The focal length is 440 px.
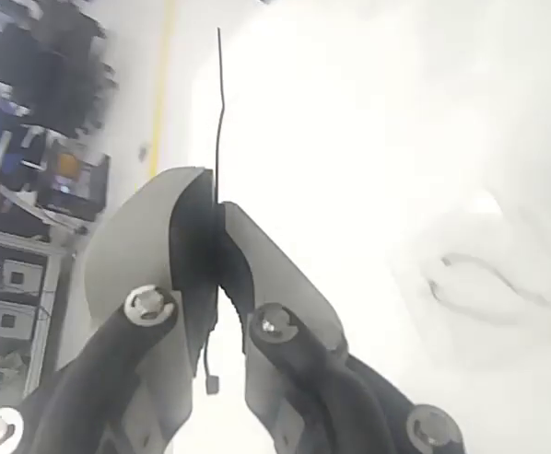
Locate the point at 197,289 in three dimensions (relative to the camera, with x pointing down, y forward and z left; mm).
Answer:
(15, 108, 19)

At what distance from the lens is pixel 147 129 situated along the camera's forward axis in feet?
9.301

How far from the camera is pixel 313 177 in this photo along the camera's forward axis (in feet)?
1.681

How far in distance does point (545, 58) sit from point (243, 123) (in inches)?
15.78

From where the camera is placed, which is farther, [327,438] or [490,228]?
[490,228]

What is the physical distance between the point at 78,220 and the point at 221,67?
9.039 ft

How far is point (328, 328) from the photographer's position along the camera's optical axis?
94 millimetres

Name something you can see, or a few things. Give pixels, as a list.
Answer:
- zip tie (219,124)

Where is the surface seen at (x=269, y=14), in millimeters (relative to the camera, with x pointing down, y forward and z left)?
(-340, 693, 9)

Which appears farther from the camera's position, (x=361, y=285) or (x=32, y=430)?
(x=361, y=285)

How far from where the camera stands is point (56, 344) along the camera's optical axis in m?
3.063

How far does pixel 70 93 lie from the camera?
3717mm

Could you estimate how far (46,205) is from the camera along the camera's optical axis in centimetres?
293.8

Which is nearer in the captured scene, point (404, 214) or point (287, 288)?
point (287, 288)

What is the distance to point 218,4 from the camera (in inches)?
100.92

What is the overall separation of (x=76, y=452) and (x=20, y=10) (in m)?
5.340

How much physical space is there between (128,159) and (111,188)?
0.265 m

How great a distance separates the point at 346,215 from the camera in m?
0.460
